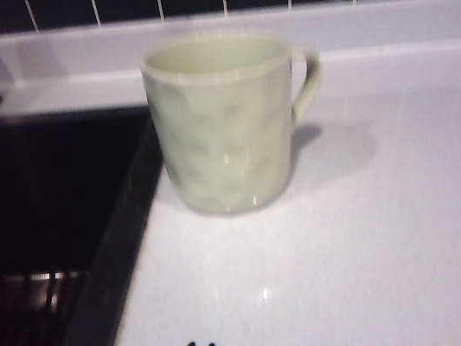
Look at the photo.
Would shoving the sink basin at pixel (58, 186) rightward bring it closer to the middle of the picture?
Yes.
To slide the sink basin at pixel (58, 186) away from the centre of the photo, which side of it should you push on, left or right?
Right.
